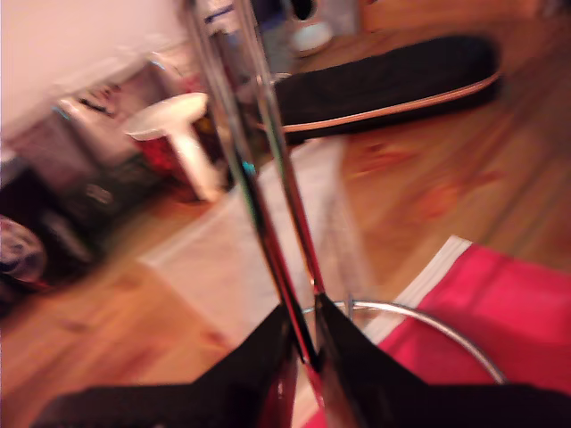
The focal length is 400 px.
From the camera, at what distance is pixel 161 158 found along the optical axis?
1.187 feet

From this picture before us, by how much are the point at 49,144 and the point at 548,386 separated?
396 millimetres

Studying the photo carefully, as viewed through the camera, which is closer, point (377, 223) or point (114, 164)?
point (377, 223)

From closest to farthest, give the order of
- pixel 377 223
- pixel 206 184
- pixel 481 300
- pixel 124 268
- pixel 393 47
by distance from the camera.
pixel 481 300 → pixel 377 223 → pixel 124 268 → pixel 206 184 → pixel 393 47

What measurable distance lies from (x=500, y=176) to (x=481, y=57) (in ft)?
0.413

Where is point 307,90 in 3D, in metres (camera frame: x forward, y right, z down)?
(0.390, 0.015, -0.124)

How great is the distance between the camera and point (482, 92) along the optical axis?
352mm

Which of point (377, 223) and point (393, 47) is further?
point (393, 47)

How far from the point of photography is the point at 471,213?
253mm

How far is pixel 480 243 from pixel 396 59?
217 mm

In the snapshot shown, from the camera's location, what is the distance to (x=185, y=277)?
289 millimetres

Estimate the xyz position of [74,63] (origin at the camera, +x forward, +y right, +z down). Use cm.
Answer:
(46.3, -24.8, -17.7)

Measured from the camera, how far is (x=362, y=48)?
0.595 meters

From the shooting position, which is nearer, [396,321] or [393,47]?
[396,321]

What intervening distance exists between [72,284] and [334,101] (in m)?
0.274

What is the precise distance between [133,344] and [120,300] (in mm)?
52

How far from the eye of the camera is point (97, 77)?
0.371m

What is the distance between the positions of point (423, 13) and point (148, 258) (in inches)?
24.74

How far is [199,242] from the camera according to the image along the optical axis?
318 millimetres

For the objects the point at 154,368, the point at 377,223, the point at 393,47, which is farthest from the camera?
the point at 393,47

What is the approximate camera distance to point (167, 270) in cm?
30.3

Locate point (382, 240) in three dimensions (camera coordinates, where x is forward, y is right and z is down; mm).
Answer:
(258, 58, 14)

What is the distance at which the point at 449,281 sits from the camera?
0.214 meters
